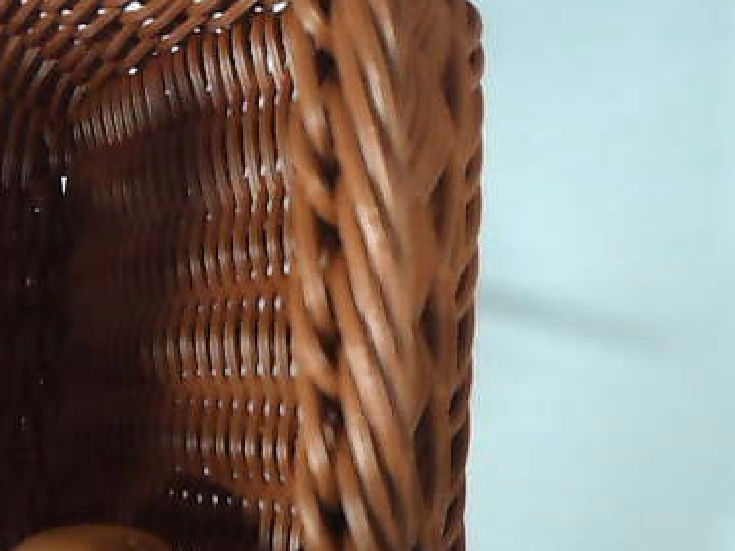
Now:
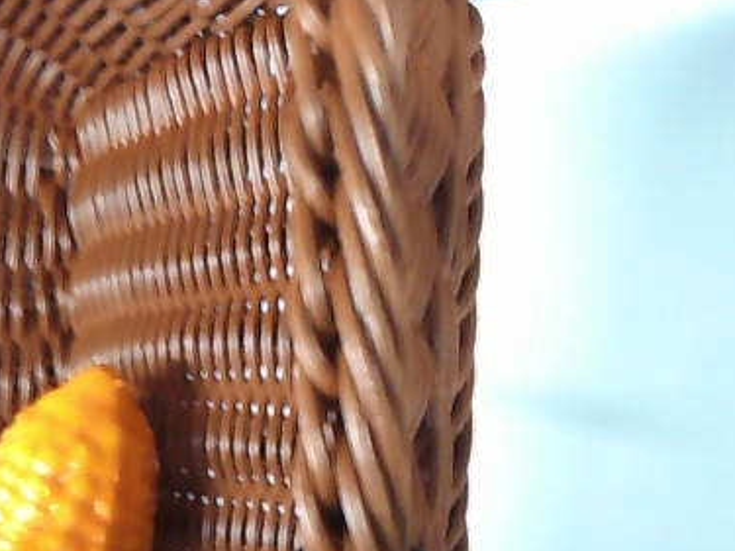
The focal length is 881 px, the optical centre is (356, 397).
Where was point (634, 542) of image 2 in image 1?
[662, 344]
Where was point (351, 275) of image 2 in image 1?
moved
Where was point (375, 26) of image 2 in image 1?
moved
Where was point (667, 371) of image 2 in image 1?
[723, 128]
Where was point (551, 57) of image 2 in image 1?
out of view
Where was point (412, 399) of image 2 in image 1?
moved
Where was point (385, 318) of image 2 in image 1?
moved
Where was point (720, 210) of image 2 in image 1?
out of view
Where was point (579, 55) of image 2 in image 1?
out of view
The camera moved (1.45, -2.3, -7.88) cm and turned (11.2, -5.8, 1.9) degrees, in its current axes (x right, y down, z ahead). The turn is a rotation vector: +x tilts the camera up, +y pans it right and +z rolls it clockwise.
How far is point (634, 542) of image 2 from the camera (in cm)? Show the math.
Match in image 1: (662, 344)
Lens distortion: small
Without the rotation = (662, 344) rotated by (-11.2, 5.8, -1.9) degrees = (769, 506)
Disparity in x = 769 - 634 = 135 px
Pixels from centre = 769 - 356 = 413 px
Depth = (focal length × move right - pixels from centre × move ahead) / disparity = (881 × 1.45 - 413 × (-7.88)) / 135 = (1277.45 - (-3254.44)) / 135 = 4531.89 / 135 = 33.6 cm
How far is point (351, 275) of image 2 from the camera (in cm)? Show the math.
Match in image 1: it moved, so can't triangulate
Estimated depth ≈ 10.6 cm
